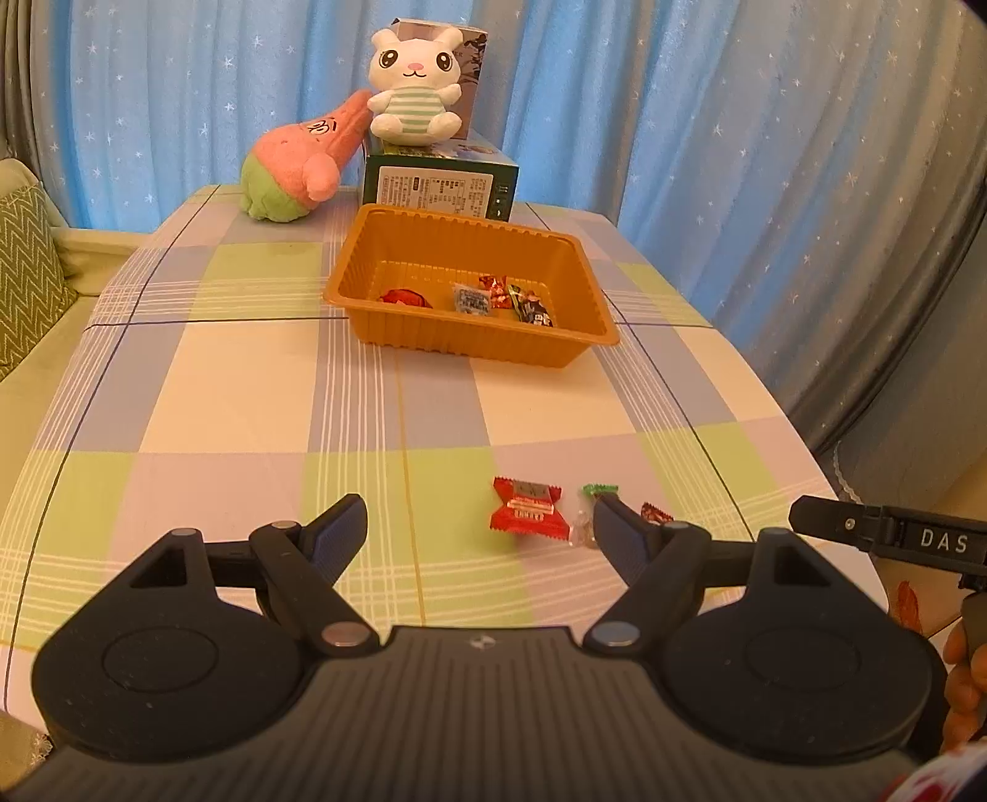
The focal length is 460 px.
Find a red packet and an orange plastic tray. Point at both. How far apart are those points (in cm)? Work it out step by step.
Red packet: pixel (529, 511), depth ≈ 29.3 cm
Orange plastic tray: pixel (395, 248), depth ≈ 53.9 cm
Difference across the image ≈ 28.5 cm
Depth difference = 53.9 − 29.3 = 24.6 cm
Total distance = √(difference across the image² + depth difference²) = √(28.5² + 24.6²) = 37.6 cm
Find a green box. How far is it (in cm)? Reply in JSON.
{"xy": [457, 176], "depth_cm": 55.7}
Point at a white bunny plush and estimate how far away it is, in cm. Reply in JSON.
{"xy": [412, 73], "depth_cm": 48.6}
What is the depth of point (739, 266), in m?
0.993
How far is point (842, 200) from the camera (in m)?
0.796
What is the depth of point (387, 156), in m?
0.517
